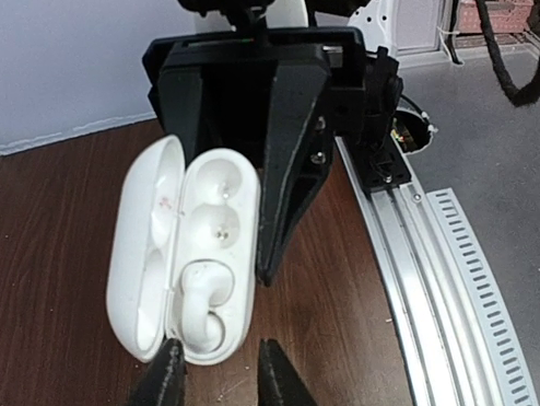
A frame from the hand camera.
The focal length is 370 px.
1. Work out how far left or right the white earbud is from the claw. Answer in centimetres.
0.4cm to the left.
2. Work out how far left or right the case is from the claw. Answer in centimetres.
1.2cm to the left.
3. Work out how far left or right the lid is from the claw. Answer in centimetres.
2.1cm to the left.
